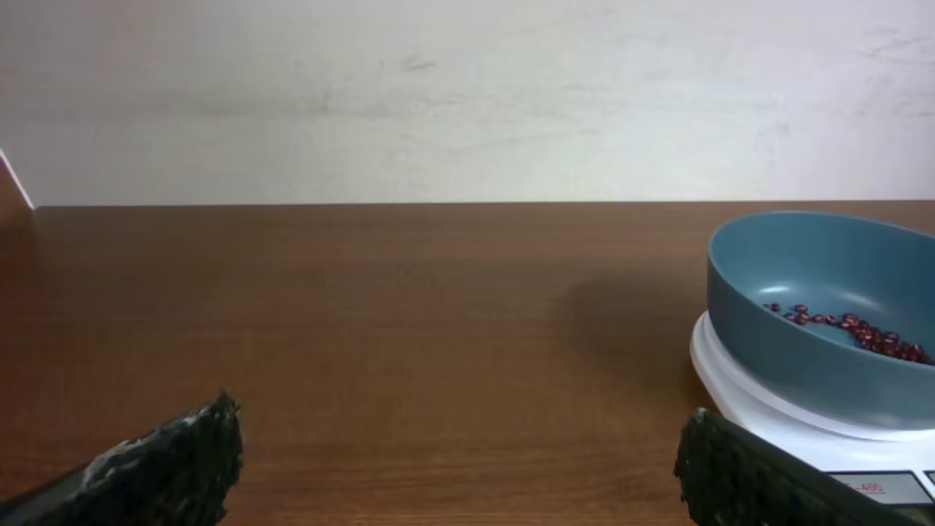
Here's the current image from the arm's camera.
How much more forward travel do the fingers need to be level with the scale near (x=878, y=459) (centimeters)? Digits only. 11.5
What left/right and up/down correction puts the scale near (x=878, y=459) dead ahead of the jaws (centimeters)? right 22.7 / down 13.9
Please find the distance between the bowl near (x=842, y=263) and the gripper's fingertips. (Unit: centimeters) Digits only. 37.8
